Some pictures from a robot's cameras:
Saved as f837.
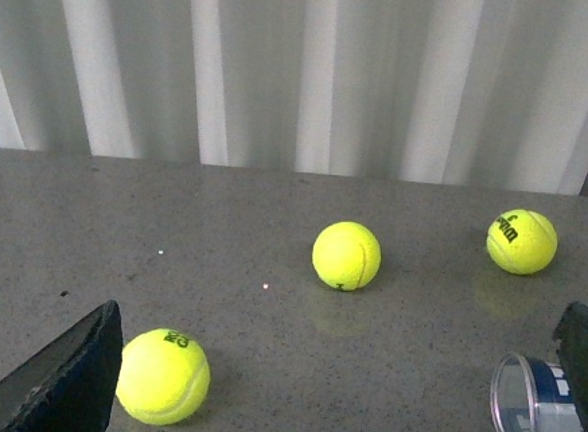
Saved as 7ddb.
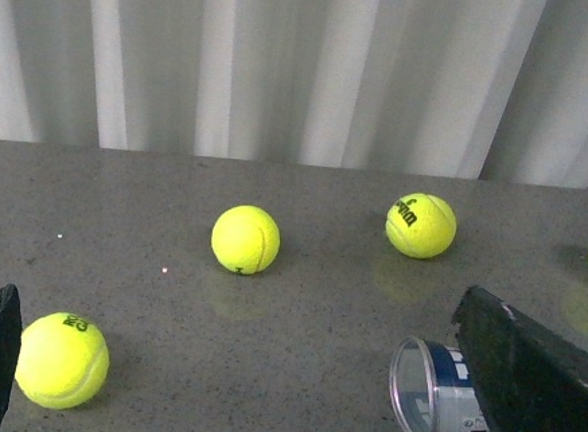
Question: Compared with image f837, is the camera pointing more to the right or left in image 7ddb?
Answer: right

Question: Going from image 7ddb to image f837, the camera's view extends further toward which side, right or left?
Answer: left

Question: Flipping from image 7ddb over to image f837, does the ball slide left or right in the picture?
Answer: right

